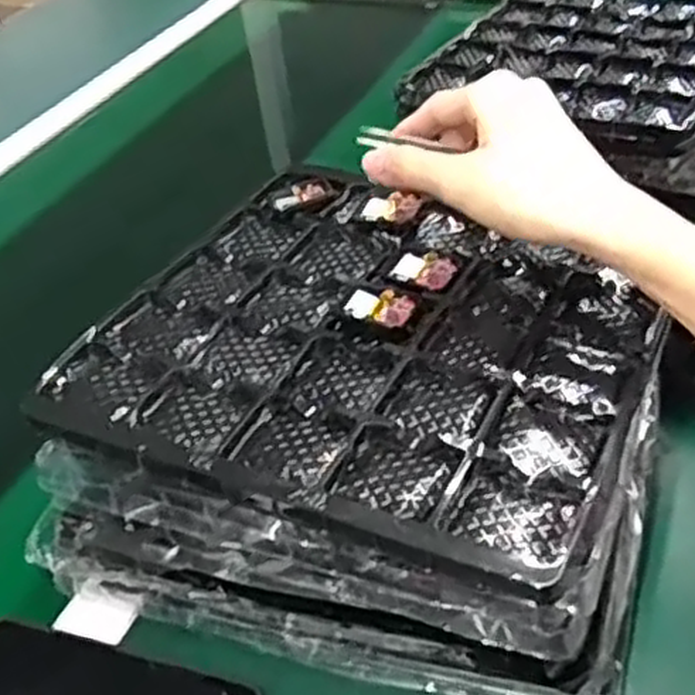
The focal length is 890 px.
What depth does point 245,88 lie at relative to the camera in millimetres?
1452

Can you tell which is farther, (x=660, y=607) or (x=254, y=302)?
(x=254, y=302)

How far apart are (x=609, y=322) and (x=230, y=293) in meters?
0.220

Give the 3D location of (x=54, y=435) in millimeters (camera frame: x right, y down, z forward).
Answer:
(-145, 42, 466)

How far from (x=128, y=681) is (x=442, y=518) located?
0.601 feet

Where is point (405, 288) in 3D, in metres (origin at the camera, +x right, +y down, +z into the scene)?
(0.034, -0.035, 0.516)

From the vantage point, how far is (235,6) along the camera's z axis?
134.1 cm

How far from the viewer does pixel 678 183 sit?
0.697 meters

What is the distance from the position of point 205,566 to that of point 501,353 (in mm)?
185

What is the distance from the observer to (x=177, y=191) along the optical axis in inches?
58.83

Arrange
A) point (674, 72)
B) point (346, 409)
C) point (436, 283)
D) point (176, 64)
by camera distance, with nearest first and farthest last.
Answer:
point (346, 409)
point (436, 283)
point (674, 72)
point (176, 64)

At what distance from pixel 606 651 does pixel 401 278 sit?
227 mm

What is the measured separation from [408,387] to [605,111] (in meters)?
0.368

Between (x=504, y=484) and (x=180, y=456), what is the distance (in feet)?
0.499

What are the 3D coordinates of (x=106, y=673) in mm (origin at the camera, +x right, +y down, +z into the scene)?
(-115, 157, 461)

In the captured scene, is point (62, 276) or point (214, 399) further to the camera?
point (62, 276)

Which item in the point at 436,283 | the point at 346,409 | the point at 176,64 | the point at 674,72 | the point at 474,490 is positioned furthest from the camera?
the point at 176,64

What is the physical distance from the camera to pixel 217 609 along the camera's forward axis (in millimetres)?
479

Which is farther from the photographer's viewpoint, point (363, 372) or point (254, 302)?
point (254, 302)

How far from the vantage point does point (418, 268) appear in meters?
0.529

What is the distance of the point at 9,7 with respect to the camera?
7.097ft

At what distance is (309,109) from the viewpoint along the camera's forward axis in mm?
1475

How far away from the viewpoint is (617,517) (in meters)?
0.451
